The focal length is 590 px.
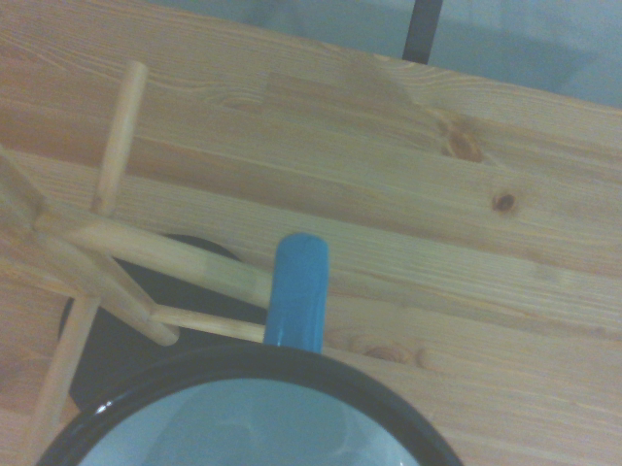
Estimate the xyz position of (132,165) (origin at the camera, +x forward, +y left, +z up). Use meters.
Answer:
(0.493, 0.148, 0.056)

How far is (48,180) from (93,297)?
0.929 feet

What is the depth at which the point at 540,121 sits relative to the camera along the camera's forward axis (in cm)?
52.8

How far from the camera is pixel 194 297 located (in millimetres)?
452

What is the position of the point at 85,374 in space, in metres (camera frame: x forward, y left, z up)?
(0.423, 0.161, -0.101)

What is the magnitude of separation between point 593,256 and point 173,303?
1.126 feet

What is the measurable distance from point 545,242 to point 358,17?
54.4 centimetres

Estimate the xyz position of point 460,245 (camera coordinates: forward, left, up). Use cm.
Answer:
(49.0, -12.4, -1.0)

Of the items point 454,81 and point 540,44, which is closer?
point 454,81

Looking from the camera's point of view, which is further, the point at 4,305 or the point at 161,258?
the point at 4,305

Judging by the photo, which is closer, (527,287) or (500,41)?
(527,287)

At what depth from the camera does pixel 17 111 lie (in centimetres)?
50.0

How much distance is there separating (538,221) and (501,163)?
5.9 cm

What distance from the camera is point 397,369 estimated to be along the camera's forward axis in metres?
0.457

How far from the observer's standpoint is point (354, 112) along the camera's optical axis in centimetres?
52.0

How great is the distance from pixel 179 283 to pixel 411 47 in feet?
1.092

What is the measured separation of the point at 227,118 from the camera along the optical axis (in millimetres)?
510

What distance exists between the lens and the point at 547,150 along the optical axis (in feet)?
1.707

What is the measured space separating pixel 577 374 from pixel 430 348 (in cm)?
11.6

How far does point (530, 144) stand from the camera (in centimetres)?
52.1

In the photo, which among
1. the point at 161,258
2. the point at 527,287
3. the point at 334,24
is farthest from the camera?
the point at 334,24

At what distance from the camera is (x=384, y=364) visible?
1.502ft

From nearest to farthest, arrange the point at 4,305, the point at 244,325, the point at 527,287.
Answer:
1. the point at 244,325
2. the point at 4,305
3. the point at 527,287
